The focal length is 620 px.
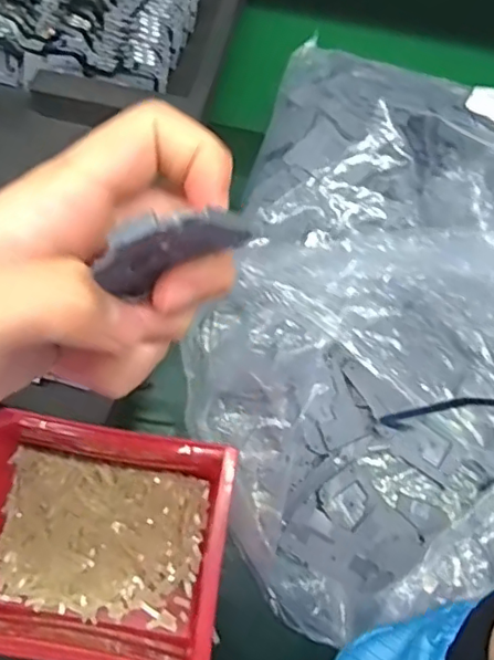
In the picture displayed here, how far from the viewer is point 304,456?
0.359 metres

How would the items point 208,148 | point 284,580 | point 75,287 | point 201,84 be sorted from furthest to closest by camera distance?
point 201,84 → point 284,580 → point 208,148 → point 75,287

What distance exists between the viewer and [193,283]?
165 mm

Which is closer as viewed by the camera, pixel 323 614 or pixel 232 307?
pixel 323 614

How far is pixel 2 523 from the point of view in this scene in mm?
338

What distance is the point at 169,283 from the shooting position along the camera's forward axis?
0.531 ft

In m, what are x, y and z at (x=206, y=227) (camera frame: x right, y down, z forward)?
(-0.010, -0.024, 0.143)

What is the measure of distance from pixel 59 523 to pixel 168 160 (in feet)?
0.826

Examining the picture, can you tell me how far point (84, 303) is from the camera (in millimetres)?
131

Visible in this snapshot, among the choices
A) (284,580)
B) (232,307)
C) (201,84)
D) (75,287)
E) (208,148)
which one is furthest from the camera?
(201,84)

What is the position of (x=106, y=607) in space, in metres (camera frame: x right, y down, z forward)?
(-0.076, 0.149, 0.334)

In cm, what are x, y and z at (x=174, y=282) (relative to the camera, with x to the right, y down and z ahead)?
(-1.9, -1.3, 16.2)

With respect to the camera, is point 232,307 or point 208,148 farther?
point 232,307

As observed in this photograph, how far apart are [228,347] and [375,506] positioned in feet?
0.399

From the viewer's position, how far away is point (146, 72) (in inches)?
16.02

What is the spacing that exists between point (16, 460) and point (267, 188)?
0.222 m

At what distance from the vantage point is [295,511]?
1.173 feet

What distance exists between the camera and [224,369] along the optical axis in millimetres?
358

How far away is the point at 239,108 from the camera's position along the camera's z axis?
0.462 meters

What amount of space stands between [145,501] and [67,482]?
0.046 metres

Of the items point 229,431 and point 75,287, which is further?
point 229,431

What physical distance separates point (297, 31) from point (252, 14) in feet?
0.140

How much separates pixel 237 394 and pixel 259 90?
0.242 m
